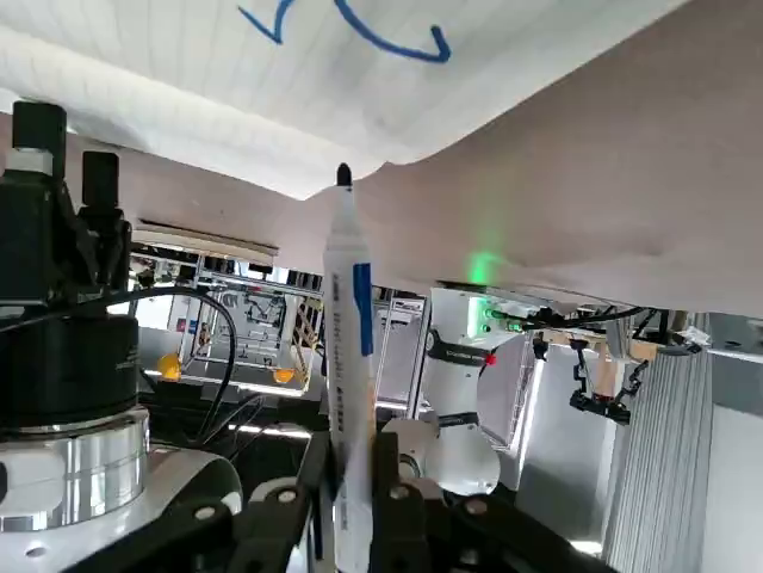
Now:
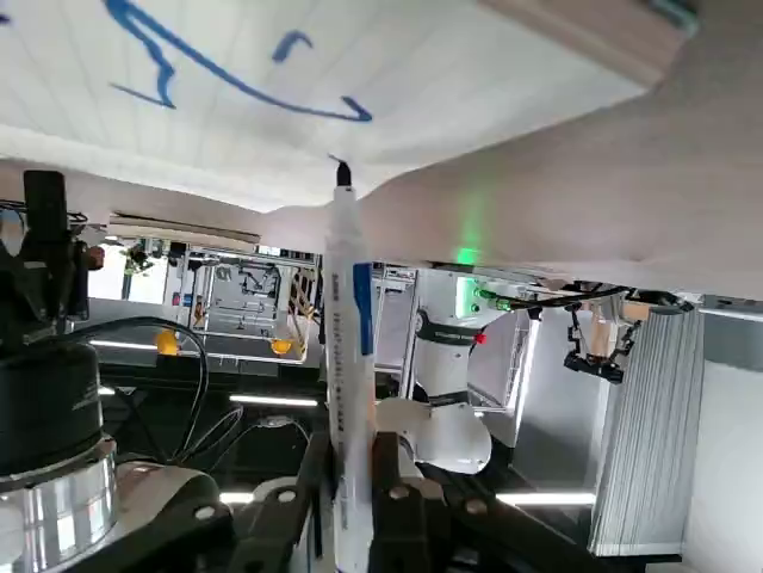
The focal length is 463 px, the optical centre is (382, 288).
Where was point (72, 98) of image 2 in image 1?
[194, 20]
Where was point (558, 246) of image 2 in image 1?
[578, 243]
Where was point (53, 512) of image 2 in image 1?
[88, 467]
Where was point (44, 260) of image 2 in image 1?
[97, 231]
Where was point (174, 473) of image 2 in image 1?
[195, 455]
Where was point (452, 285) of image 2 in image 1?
[464, 305]
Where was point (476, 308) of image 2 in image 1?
[487, 329]
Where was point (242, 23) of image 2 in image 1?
out of view
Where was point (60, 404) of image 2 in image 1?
[103, 362]
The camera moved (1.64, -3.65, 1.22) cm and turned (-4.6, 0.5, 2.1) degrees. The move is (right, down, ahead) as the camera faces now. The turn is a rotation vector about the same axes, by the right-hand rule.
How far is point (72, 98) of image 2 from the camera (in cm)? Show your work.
Same point in image 1: (194, 20)
Lens distortion: small
With the camera's turn undone = (194, 20) rotated by (4.6, -0.5, -2.1) degrees = (168, -26)
Disparity in y = -26 − 98 = -124 px
Pixels from centre = -26 − 288 = -314 px
Depth = (focal length × move down − pixels from centre × move ahead) ÷ disparity = (463 × (-3.65) − (-314) × 1.22) ÷ (-124) = (-1689.95 − (-383.08)) ÷ (-124) = -1306.87 ÷ (-124) = 10.5 cm
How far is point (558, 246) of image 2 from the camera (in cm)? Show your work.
Same point in image 1: (578, 243)
Lens distortion: small
With the camera's turn undone = (578, 243) rotated by (4.6, -0.5, -2.1) degrees = (573, 198)
Disparity in y = 198 − 246 = -48 px
Pixels from centre = 198 − 288 = -90 px
Depth = (focal length × move down − pixels from centre × move ahead) ÷ disparity = (463 × (-3.65) − (-90) × 1.22) ÷ (-48) = (-1689.95 − (-109.8)) ÷ (-48) = -1580.15 ÷ (-48) = 32.9 cm
